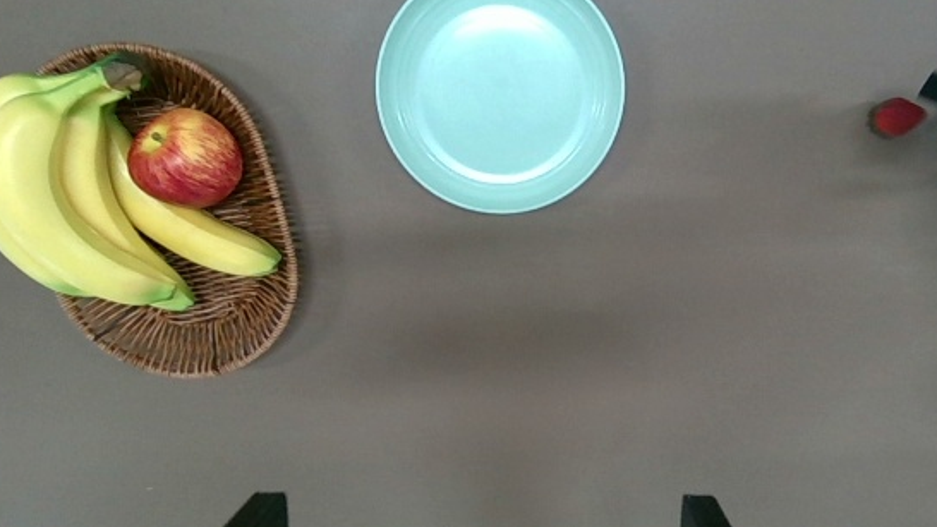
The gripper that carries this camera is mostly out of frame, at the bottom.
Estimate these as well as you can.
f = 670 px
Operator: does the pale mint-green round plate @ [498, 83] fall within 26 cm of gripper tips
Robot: No
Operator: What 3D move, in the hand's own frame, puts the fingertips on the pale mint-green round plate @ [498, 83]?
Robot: Left 1.5 cm, up 17.1 cm and forward 39.8 cm
